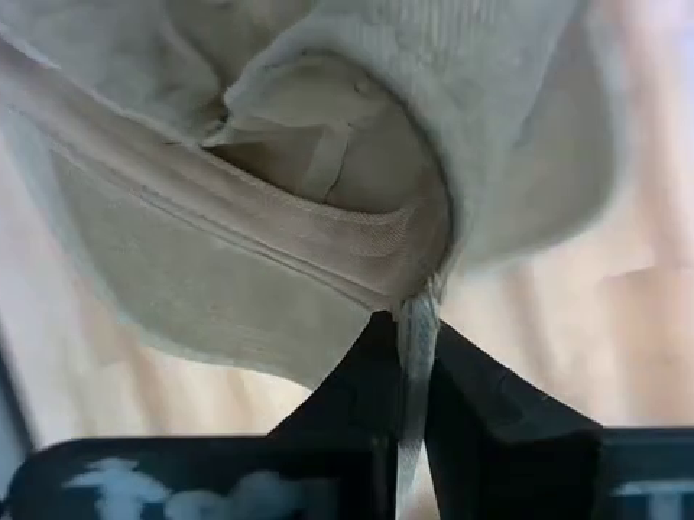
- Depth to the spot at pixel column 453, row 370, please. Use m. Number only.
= 0.076
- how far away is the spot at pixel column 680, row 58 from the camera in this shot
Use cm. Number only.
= 27.8
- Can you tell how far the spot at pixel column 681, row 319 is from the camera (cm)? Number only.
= 30.4
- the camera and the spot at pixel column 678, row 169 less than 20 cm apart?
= no
